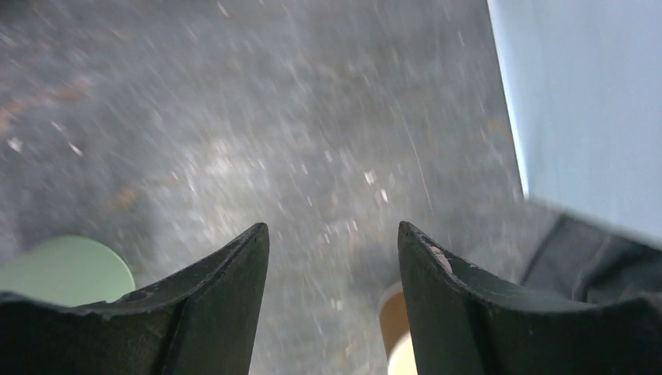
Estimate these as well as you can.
Is the green cup seen at (66, 269) positioned to the left or right of the gripper in this frame?
(a) left (b) right
a
Would moving the gripper 110 millimeters in its pointing direction leave it still before the green cup seen at (66, 269)?
(a) No (b) Yes
a
